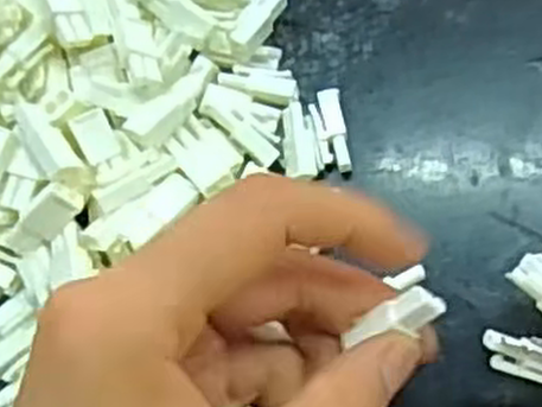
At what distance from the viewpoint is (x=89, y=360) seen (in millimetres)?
182

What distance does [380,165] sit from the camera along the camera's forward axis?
0.949 ft

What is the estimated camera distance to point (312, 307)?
22.2 centimetres

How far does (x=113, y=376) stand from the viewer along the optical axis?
180 millimetres

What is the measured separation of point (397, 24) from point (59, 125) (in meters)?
0.11

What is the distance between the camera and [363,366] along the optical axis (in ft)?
0.68

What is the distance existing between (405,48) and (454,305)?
0.09m

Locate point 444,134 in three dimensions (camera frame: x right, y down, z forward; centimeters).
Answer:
(5.5, -2.2, 29.1)

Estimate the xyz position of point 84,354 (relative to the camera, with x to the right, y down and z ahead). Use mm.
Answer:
(-34, 28, 183)

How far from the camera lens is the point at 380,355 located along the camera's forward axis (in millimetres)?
210

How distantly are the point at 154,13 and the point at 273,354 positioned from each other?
122 millimetres

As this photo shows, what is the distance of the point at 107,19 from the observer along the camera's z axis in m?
0.29

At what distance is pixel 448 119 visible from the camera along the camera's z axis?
0.29 m

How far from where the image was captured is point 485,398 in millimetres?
267

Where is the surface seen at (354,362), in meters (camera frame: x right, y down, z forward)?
(0.019, 0.035, 0.206)
